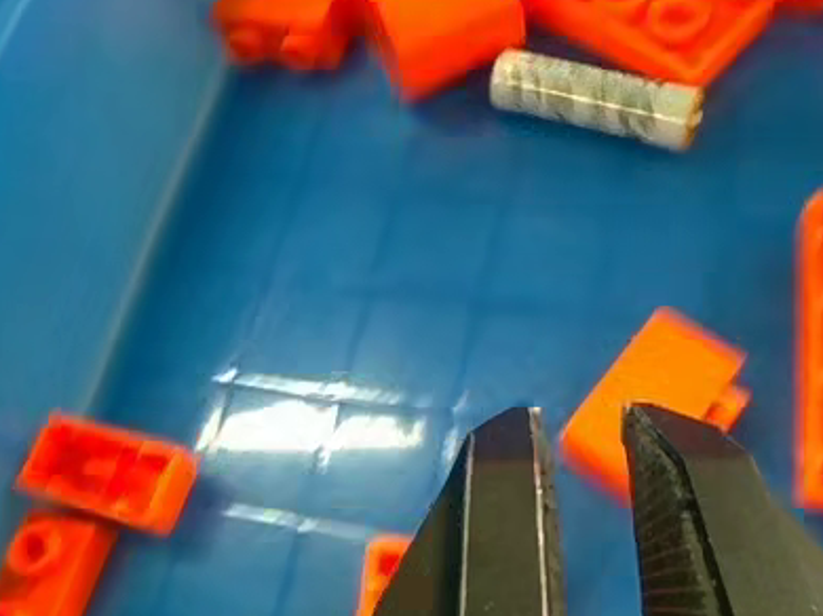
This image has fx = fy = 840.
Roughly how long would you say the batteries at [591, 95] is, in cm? around 5.2 centimeters
